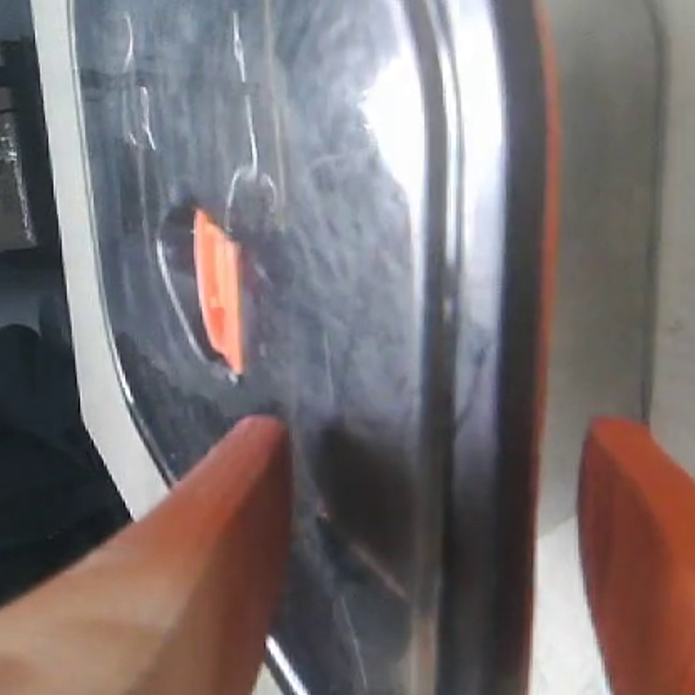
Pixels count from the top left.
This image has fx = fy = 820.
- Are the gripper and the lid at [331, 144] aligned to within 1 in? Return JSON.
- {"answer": false}
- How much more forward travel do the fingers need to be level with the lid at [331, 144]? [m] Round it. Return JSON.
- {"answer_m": 0.01}
